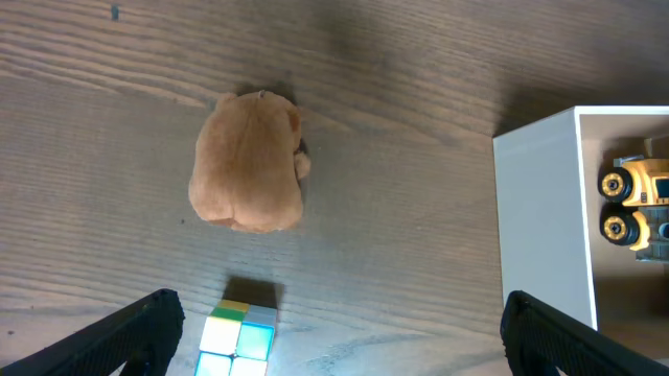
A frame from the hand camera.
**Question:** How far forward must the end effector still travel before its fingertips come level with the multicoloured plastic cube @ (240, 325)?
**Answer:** Around 112 mm to go.

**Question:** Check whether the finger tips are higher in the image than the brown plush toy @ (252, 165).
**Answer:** No.

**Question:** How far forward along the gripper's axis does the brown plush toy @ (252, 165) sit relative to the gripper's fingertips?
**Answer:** About 140 mm, forward only.

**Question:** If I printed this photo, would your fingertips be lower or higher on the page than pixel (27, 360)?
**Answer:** In the photo, the fingertips appear higher than pixel (27, 360).

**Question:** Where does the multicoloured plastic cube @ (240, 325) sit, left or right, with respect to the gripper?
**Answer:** left

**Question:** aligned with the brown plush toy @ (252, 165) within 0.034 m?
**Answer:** no

